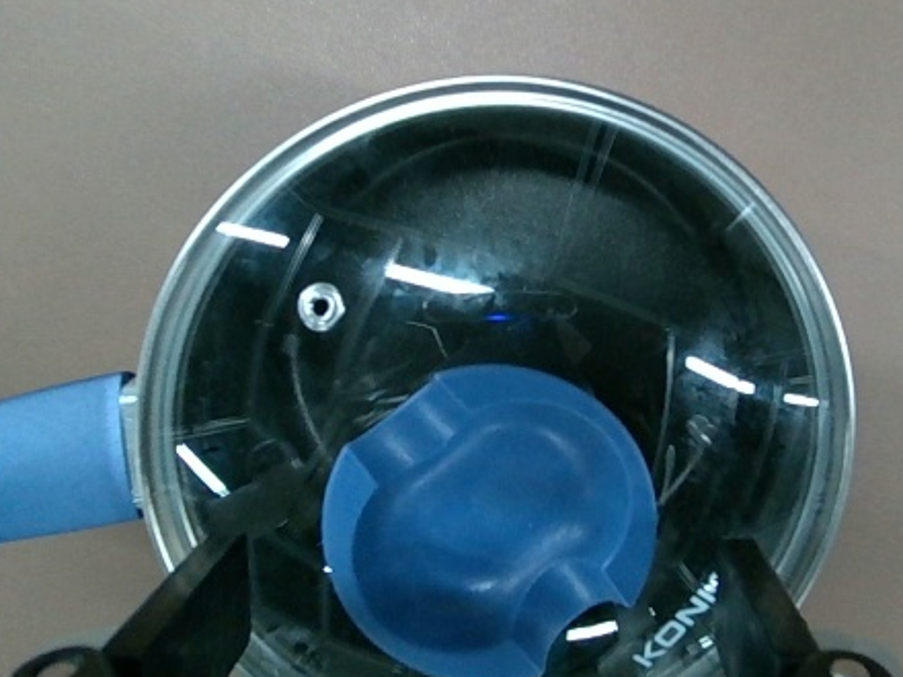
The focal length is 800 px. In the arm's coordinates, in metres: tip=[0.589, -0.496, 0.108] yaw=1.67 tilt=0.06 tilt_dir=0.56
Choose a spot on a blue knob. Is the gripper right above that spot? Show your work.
Blue knob: pixel (487, 524)
Spot straight below the gripper: (485, 553)
Error right in the image ~ 0.000 m
Error up in the image ~ 0.015 m
Image right, in the arm's axes = (cos(yaw), sin(yaw)) = (cos(1.67), sin(1.67)) = (-0.099, 0.995)
Image up, in the arm's axes = (-sin(yaw), cos(yaw)) = (-0.995, -0.099)
Move = error right * image right + error up * image up = 0.000 * (-0.099, 0.995) + 0.015 * (-0.995, -0.099) = (-0.015, -0.001) m
New position = tip + move = (0.589, -0.496) + (-0.015, -0.001) = (0.574, -0.497) m
Distance to move = sqrt((-0.015)**2 + (-0.001)**2) = 0.015 m
Lined up (within 0.02 m)? 0.015 < 0.02, so yes
